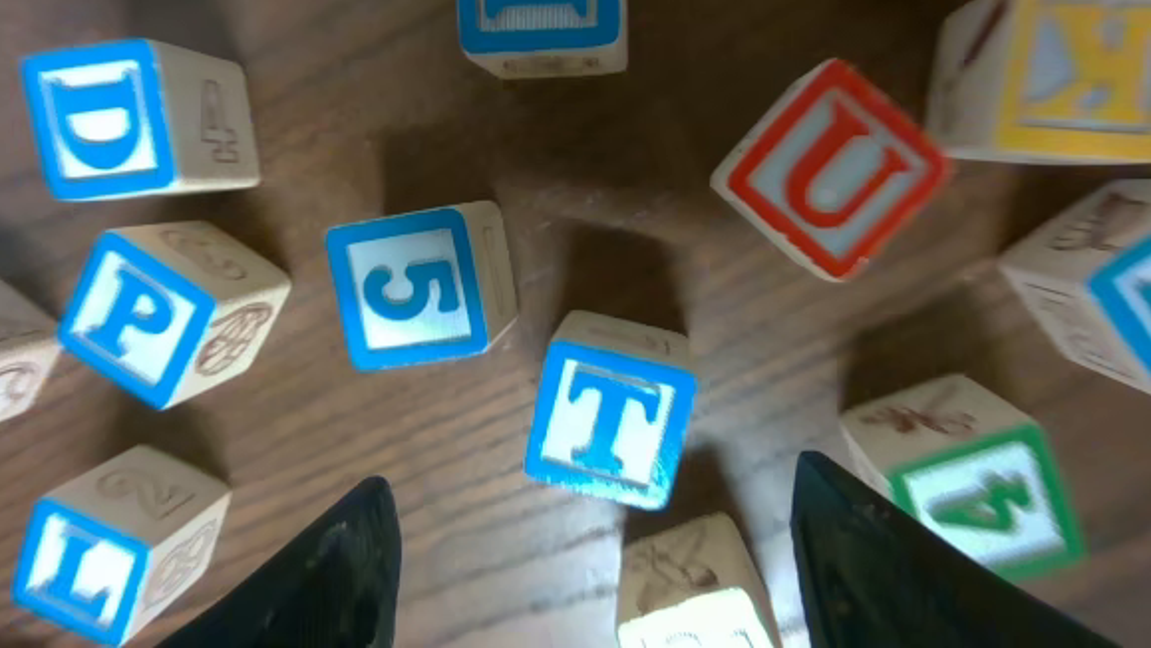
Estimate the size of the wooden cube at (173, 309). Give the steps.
Real size ~ 4.3 cm
Opposite edges: (92, 257), (253, 361)
Size in the image = sqrt((253 - 92)**2 + (361 - 257)**2) = 192 px
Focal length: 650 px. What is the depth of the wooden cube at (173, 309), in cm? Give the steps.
Distance = focal length * real size / size in the image = 650 * 4.3 / 192 = 14.6 cm
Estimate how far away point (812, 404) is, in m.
0.154
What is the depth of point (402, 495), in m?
0.170
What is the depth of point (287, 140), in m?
0.159
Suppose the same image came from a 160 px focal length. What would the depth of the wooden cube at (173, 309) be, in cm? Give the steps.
Distance = focal length * real size / size in the image = 160 * 4.3 / 192 = 3.6 cm
